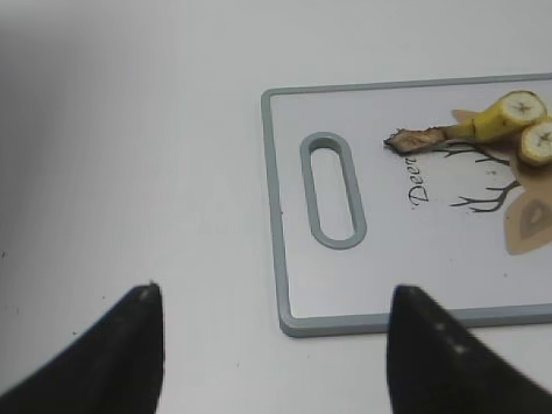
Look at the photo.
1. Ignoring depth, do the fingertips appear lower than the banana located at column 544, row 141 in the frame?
yes
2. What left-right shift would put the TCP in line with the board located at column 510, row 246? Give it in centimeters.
right: 17 cm
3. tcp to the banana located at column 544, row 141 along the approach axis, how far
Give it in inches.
12 in
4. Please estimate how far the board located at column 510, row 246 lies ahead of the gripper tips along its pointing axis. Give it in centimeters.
25 cm
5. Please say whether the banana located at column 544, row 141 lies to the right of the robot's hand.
yes
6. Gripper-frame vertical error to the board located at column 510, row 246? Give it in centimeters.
down: 11 cm
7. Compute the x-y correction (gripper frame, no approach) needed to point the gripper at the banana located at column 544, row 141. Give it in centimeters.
right: 20 cm; down: 5 cm
